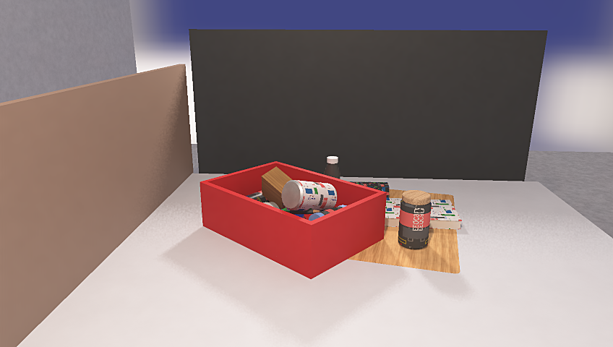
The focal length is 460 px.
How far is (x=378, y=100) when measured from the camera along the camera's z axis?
1.62m

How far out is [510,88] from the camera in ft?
5.17

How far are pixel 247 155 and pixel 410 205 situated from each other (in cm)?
83.7

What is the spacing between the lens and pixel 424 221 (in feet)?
3.37

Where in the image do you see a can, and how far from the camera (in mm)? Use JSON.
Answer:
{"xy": [309, 196], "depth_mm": 979}

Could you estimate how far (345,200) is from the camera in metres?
1.15

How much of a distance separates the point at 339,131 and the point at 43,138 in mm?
1053

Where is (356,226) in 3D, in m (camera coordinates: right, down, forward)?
(0.109, 0.117, 1.005)

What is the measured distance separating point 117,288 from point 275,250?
0.32 m

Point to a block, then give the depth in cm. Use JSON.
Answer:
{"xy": [274, 186], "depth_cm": 113.0}

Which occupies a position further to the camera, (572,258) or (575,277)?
(572,258)

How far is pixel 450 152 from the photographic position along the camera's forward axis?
5.435ft

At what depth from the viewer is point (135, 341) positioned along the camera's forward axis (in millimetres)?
739

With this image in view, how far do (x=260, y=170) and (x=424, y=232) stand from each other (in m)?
0.48

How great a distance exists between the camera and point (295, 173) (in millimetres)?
1252

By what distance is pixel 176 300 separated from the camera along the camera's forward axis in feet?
2.79

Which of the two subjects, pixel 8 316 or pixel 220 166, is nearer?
pixel 8 316

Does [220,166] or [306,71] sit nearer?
[306,71]

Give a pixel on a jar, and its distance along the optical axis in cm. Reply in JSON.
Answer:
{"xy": [414, 219], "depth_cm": 102.3}

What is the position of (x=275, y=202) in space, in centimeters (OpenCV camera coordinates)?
(-8.1, 7.3, 116.9)
